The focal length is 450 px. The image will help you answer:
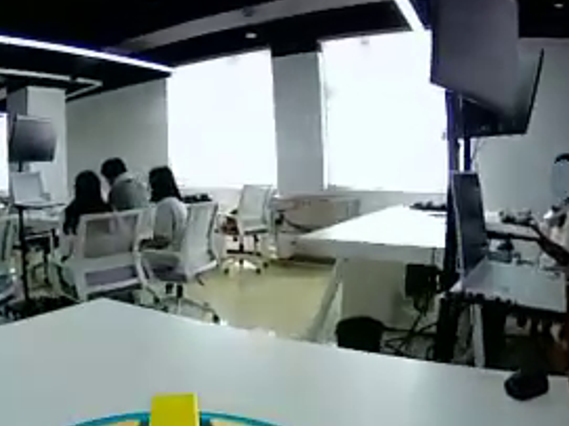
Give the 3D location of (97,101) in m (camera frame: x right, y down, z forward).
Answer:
(-2.616, -1.642, 5.807)

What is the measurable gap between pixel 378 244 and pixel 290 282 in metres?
2.11

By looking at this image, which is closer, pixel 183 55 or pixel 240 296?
pixel 240 296

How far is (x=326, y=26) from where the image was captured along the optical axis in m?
4.75

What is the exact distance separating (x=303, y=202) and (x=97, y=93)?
135.72 inches

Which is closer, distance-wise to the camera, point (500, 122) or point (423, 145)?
point (500, 122)

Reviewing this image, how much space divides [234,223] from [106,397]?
3918 mm

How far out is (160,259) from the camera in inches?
110.27

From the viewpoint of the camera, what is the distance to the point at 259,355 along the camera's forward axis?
0.83 meters

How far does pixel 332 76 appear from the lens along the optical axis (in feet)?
15.99

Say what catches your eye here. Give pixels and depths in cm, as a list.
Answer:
- yellow block [175, 424]: 11.1 cm

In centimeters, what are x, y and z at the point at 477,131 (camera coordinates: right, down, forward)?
(81.6, -33.1, 168.8)

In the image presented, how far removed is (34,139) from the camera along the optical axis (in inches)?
114.11

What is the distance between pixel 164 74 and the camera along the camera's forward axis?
557.1 cm

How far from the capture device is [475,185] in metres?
1.11

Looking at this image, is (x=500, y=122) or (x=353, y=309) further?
(x=353, y=309)

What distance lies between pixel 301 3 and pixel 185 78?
2135 millimetres

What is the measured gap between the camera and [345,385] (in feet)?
2.33
